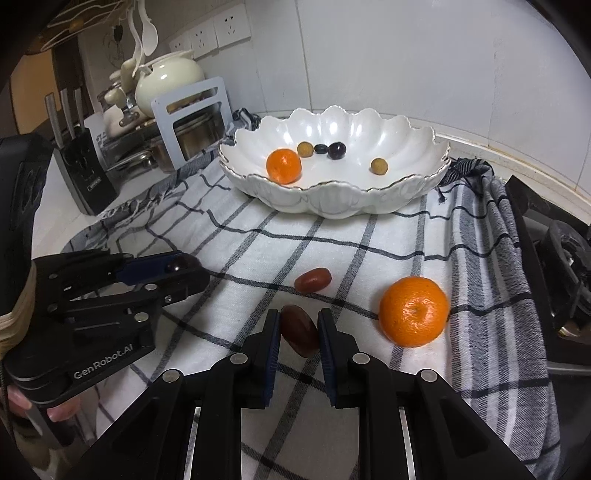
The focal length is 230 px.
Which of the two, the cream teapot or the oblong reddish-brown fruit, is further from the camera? cream teapot
